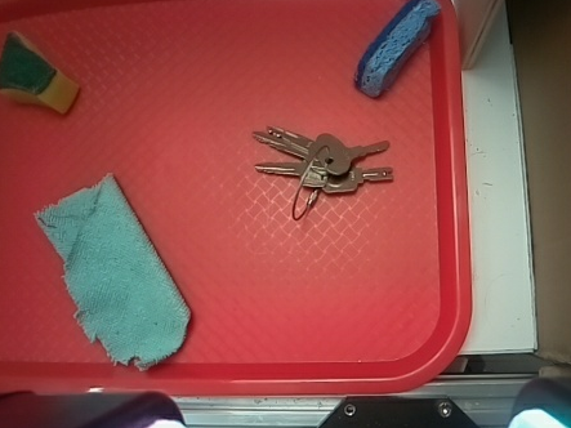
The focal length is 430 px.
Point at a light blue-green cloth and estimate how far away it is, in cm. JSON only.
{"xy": [115, 271], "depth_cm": 28.0}
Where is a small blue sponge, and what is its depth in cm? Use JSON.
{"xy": [397, 43], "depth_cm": 27.7}
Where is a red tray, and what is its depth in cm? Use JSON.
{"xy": [454, 246], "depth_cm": 27.8}
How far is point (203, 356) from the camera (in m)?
0.285
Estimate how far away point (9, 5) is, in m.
0.305
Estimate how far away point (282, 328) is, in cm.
28.5
